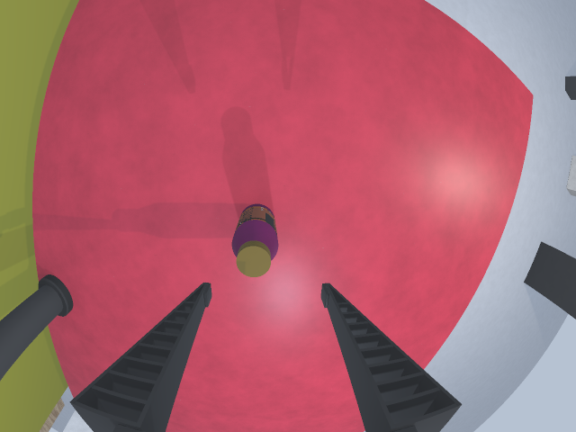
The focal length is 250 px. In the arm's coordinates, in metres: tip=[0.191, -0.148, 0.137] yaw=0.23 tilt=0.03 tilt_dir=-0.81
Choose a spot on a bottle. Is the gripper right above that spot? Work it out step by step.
Bottle: at (255, 240)
Spot straight below the gripper: (266, 267)
Offset right in the image ≈ -0.010 m
Offset up in the image ≈ 0.020 m
Image right, in the arm's axes = (cos(yaw), sin(yaw)) = (cos(0.23), sin(0.23)) = (0.974, 0.228)
Image up, in the arm's axes = (-sin(yaw), cos(yaw)) = (-0.228, 0.974)
Move = offset right × image right + offset up × image up = -0.010 × (0.974, 0.228) + 0.020 × (-0.228, 0.974) = (-0.014, 0.017) m
New position = tip + move = (0.191, -0.148) + (-0.014, 0.017) = (0.177, -0.131) m
Distance to move = √((-0.014)² + 0.017²) = 0.022 m
Lined up (within 0.02 m)? 0.022 ≥ 0.02, so no
